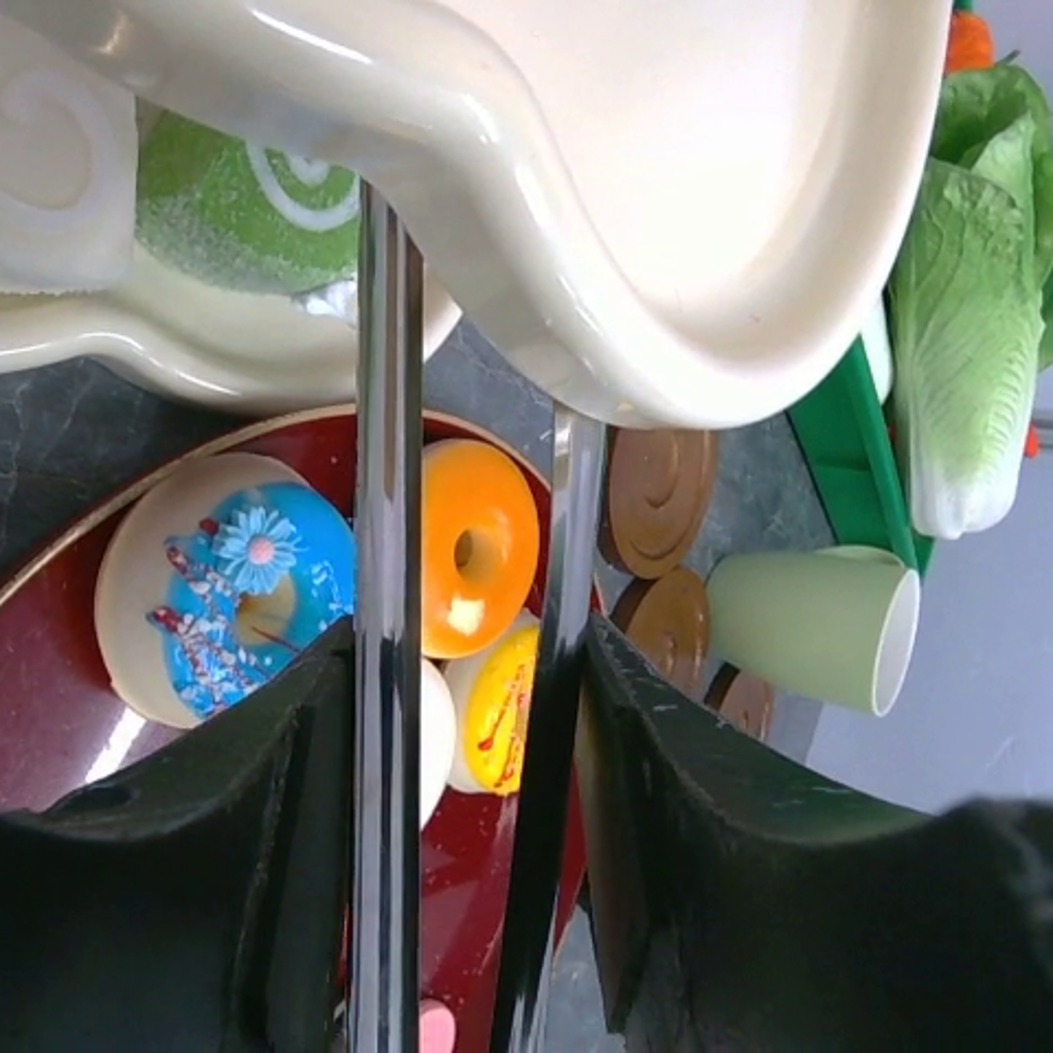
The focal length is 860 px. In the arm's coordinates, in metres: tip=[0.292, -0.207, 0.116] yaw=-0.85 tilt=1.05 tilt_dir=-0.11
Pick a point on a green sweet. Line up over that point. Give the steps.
Green sweet: pixel (235, 213)
Spot straight below the gripper: (228, 573)
Gap right in the image ≈ 0.009 m
Gap up in the image ≈ 0.076 m
Image right, in the arm's axes = (cos(yaw), sin(yaw)) = (cos(-0.85), sin(-0.85)) = (0.660, -0.751)
Image up, in the arm's axes = (-sin(yaw), cos(yaw)) = (0.751, 0.660)
Move = gap right × image right + gap up × image up = 0.009 × (0.660, -0.751) + 0.076 × (0.751, 0.660) = (0.063, 0.043) m
New position = tip + move = (0.292, -0.207) + (0.063, 0.043) = (0.355, -0.164) m
Length of the move = √(0.063² + 0.043²) = 0.076 m
Lined up before the move (within 0.02 m)? 0.076 ≥ 0.02, so no
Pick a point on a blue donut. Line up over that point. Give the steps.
Blue donut: pixel (275, 547)
Spot straight below the gripper: (228, 573)
Gap right in the image ≈ 0.013 m
Gap up in the image ≈ 0.004 m
Image right, in the arm's axes = (cos(yaw), sin(yaw)) = (cos(-0.85), sin(-0.85)) = (0.660, -0.751)
Image up, in the arm's axes = (-sin(yaw), cos(yaw)) = (0.751, 0.660)
Move = gap right × image right + gap up × image up = 0.013 × (0.660, -0.751) + 0.004 × (0.751, 0.660) = (0.012, -0.007) m
New position = tip + move = (0.292, -0.207) + (0.012, -0.007) = (0.304, -0.214) m
Length of the move = √(0.012² + (-0.007)²) = 0.014 m
Lined up before the move (within 0.02 m)? 0.014 < 0.02, so yes
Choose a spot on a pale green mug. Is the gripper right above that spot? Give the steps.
Pale green mug: pixel (821, 624)
Spot straight below the gripper: (228, 573)
Gap right in the image ≈ 0.332 m
Gap up in the image ≈ -0.098 m
Image right, in the arm's axes = (cos(yaw), sin(yaw)) = (cos(-0.85), sin(-0.85)) = (0.660, -0.751)
Image up, in the arm's axes = (-sin(yaw), cos(yaw)) = (0.751, 0.660)
Move = gap right × image right + gap up × image up = 0.332 × (0.660, -0.751) + (-0.098) × (0.751, 0.660) = (0.146, -0.314) m
New position = tip + move = (0.292, -0.207) + (0.146, -0.314) = (0.438, -0.521) m
Length of the move = √(0.146² + (-0.314)²) = 0.346 m
Lined up (within 0.02 m)? 0.346 ≥ 0.02, so no
